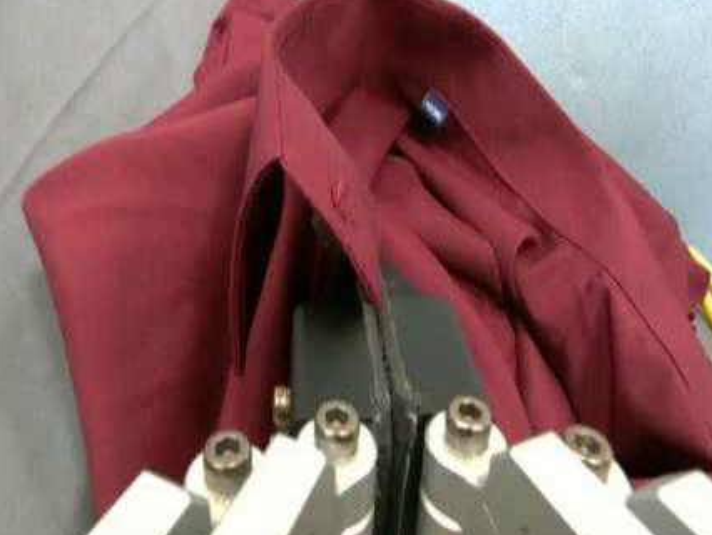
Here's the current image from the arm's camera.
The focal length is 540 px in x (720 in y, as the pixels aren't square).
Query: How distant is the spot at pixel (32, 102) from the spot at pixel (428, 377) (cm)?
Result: 22cm
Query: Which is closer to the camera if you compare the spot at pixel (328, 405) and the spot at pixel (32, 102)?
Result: the spot at pixel (328, 405)
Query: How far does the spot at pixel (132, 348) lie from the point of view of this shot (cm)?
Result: 16cm
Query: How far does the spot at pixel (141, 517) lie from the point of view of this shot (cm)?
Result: 7cm
